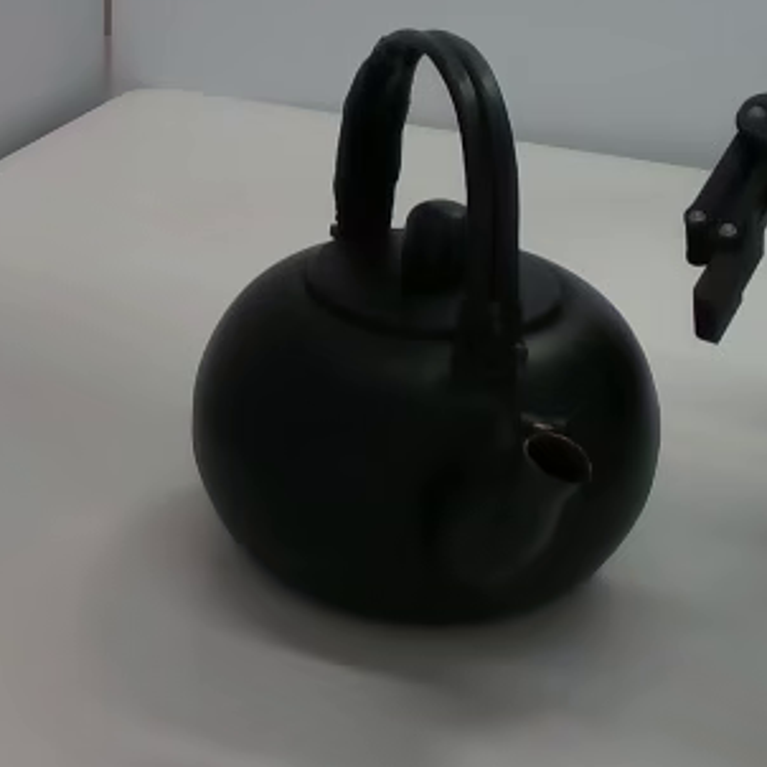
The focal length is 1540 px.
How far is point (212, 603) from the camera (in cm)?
43.9
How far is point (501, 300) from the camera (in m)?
0.377
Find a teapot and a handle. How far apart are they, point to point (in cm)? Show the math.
Teapot: at (425, 412), depth: about 38.7 cm
Handle: at (379, 97), depth: about 43.7 cm
Gap in the image plane: about 8.6 cm
Depth gap = 43.7 - 38.7 = 5.0 cm
Total distance = sqrt(gap in the image plane^2 + depth gap^2) = sqrt(8.6^2 + 5.0^2) = 9.9 cm
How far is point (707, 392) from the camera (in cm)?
58.4
